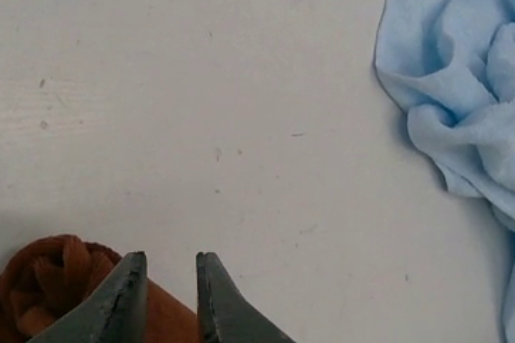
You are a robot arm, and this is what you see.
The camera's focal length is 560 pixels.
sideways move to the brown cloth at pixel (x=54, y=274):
1.7 inches left
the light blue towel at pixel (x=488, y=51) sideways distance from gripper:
9.9 inches right
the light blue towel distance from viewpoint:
18.3 inches
